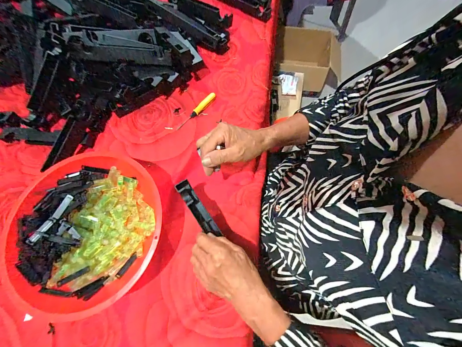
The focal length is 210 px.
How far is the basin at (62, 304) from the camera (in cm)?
35.5
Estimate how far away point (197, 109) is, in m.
0.468
